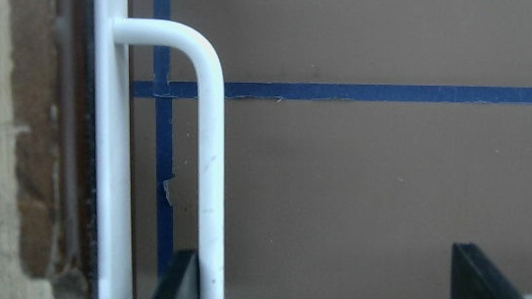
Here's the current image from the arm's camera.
### Report the depth value at the white handle located at 118,32.
A: 15 cm
B: 7 cm
C: 4 cm
A

### Please give the horizontal and the vertical move that line up the jaws with the white handle located at 118,32.
A: right: 7 cm / up: 8 cm
B: right: 7 cm / down: 8 cm
C: left: 7 cm / down: 8 cm
D: left: 7 cm / up: 8 cm
D

